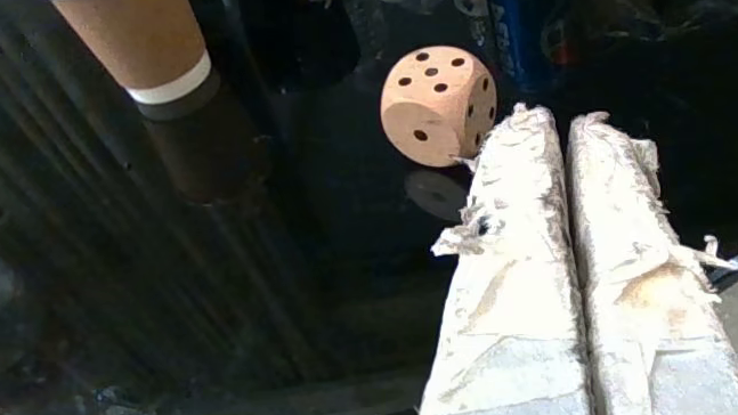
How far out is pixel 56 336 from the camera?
41.9cm

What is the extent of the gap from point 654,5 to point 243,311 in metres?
0.329

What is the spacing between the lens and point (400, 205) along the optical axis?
414mm

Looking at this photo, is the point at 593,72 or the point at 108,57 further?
the point at 108,57

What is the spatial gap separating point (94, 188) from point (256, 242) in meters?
0.132

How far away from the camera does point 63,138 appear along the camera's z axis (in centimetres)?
54.0

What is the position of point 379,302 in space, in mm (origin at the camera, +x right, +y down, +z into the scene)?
(6, 48, 376)

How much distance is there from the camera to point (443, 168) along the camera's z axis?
42.3 cm

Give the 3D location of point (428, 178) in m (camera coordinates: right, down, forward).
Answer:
(0.035, -0.017, 0.422)

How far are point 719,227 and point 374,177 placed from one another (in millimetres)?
195

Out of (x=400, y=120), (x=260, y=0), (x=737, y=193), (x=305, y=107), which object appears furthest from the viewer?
(x=260, y=0)

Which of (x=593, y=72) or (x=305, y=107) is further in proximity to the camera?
(x=305, y=107)

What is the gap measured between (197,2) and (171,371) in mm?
341

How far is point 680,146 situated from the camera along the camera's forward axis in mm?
389

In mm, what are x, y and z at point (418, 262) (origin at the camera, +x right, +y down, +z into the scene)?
(26, 29, 384)

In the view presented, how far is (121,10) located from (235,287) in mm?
194

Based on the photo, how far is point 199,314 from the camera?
15.86 inches

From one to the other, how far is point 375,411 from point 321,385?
0.032 metres

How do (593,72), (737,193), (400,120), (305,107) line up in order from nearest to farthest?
(737,193)
(400,120)
(593,72)
(305,107)

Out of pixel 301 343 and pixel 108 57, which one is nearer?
pixel 301 343

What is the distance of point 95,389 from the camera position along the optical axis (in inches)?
15.30

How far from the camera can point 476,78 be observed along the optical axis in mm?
394

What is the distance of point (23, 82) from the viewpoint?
1.970ft
